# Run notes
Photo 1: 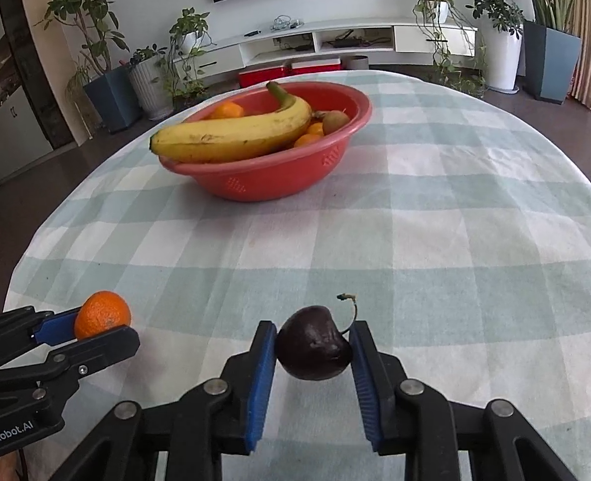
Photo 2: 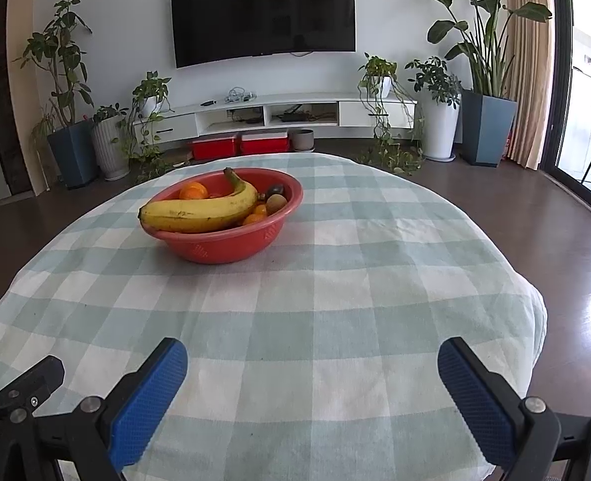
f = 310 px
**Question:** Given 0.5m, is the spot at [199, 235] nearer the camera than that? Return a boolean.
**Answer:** True

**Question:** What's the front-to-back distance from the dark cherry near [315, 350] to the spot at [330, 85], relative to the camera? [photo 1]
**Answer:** Approximately 0.189m

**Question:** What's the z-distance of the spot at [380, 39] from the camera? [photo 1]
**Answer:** Approximately 1.676m

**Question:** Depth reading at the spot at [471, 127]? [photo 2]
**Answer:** Approximately 1.845m

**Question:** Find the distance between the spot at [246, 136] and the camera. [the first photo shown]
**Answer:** Approximately 0.224m

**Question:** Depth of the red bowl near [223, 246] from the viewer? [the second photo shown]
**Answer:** Approximately 0.295m

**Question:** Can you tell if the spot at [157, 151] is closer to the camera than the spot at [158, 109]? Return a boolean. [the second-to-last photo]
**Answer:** True

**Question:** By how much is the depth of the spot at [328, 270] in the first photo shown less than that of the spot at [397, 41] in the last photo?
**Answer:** 1.626m

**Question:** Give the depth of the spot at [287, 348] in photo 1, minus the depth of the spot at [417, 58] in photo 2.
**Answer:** -1.765m

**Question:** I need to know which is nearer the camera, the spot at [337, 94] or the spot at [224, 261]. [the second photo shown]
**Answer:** The spot at [224, 261]

